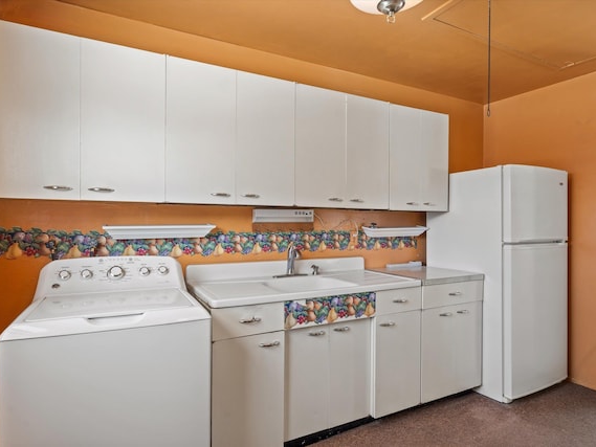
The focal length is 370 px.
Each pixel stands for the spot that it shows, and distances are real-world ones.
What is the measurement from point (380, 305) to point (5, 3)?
2.62 m

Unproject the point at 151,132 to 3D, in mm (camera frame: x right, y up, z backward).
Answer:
(-754, 469, -1903)

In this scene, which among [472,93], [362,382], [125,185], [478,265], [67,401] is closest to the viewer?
[67,401]

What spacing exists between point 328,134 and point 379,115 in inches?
18.7

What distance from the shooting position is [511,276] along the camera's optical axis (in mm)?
2547

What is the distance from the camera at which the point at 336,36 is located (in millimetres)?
2348

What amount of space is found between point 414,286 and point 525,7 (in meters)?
1.70

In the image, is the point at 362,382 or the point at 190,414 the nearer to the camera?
the point at 190,414

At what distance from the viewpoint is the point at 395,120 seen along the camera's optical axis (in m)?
2.71

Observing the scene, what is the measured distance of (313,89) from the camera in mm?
2375

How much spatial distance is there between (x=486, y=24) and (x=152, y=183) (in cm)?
212

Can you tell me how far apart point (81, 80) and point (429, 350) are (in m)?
2.55

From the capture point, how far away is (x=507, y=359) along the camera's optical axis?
256 centimetres

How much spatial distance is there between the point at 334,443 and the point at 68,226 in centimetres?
191

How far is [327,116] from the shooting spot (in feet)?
7.94

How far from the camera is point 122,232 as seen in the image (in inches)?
79.8

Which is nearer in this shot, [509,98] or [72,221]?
[72,221]

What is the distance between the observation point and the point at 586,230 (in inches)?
115

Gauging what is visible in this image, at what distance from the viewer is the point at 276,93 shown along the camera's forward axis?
2.24 metres

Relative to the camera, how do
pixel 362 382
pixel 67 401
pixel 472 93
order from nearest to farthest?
pixel 67 401 < pixel 362 382 < pixel 472 93

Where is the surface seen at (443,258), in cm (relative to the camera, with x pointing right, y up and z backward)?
(119, -28, -304)

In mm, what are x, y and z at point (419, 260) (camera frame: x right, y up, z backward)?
(1080, -325, -3288)
